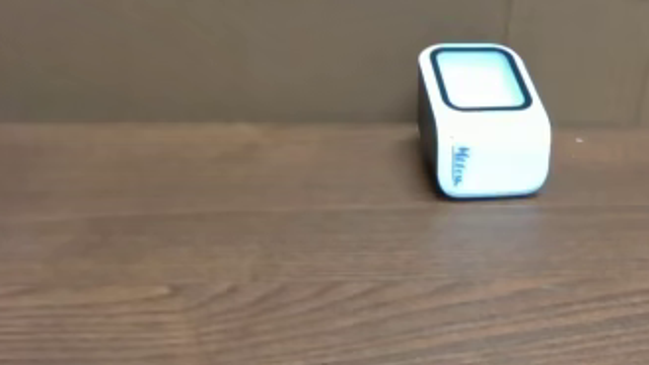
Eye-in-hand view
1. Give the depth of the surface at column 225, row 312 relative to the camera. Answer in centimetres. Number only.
38.1
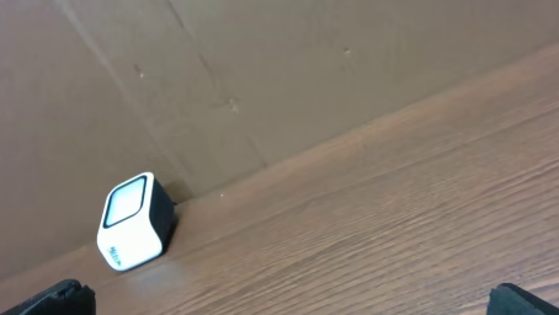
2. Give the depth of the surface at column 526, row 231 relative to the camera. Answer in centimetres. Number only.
30.5
